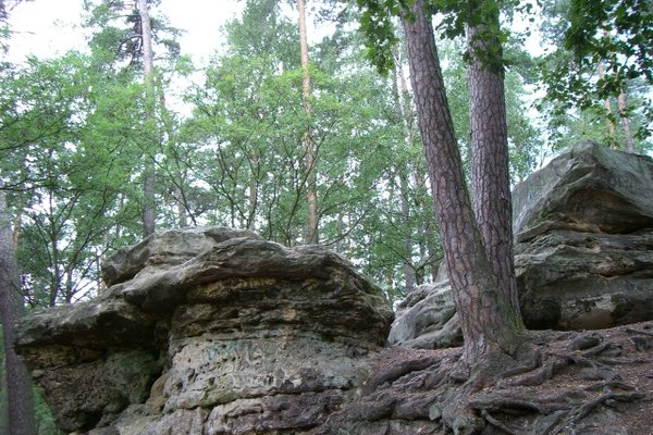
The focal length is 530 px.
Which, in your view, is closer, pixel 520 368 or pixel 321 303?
pixel 520 368

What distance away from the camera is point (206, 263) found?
6.42 metres

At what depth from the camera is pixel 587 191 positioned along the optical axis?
748 cm

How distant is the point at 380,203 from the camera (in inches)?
599

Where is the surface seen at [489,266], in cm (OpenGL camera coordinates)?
(161, -49, -523)

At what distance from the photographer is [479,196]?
6316 millimetres

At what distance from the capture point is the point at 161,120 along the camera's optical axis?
40.5 ft

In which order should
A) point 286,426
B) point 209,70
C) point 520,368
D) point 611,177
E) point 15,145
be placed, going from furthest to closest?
point 209,70 → point 15,145 → point 611,177 → point 286,426 → point 520,368

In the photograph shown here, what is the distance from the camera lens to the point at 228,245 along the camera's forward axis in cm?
642

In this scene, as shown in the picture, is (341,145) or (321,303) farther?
(341,145)

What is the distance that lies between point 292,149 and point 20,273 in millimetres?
7104

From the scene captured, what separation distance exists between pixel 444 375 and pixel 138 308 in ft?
13.8

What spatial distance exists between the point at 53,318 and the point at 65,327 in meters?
0.37

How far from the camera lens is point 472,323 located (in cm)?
505

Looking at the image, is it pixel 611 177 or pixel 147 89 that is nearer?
pixel 611 177

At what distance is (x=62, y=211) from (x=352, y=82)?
24.4 feet

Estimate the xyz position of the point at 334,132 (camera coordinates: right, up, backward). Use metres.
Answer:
(0.20, 2.10, -13.02)

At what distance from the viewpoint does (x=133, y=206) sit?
1338 cm

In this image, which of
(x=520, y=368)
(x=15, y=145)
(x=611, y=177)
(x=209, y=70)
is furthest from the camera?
(x=209, y=70)

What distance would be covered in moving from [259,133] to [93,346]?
6004 mm

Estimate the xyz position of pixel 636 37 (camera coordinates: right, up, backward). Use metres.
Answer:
(3.33, 1.94, -5.70)

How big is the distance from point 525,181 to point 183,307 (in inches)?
228

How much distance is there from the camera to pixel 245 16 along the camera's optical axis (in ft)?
54.9
